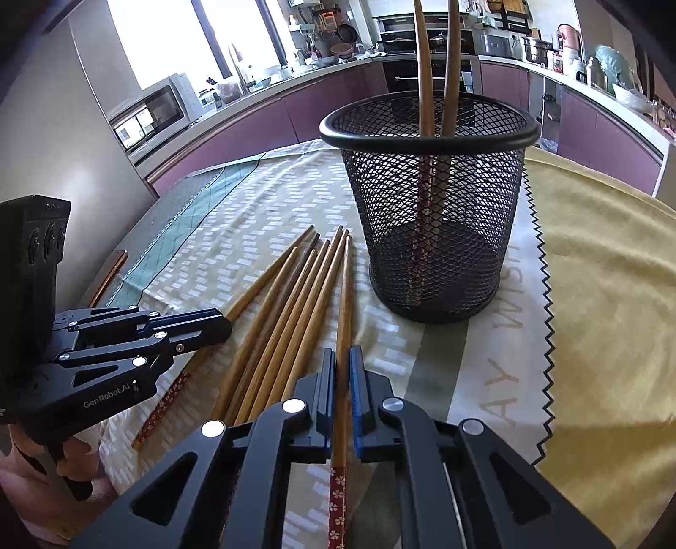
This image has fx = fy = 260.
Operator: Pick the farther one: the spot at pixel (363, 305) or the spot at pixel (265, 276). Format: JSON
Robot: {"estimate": "spot at pixel (265, 276)"}
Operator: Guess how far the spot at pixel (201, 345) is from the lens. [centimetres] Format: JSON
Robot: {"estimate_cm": 13.7}
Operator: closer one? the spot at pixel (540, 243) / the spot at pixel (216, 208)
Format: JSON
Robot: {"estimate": "spot at pixel (540, 243)"}
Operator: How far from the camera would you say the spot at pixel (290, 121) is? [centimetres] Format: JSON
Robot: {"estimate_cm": 99.8}
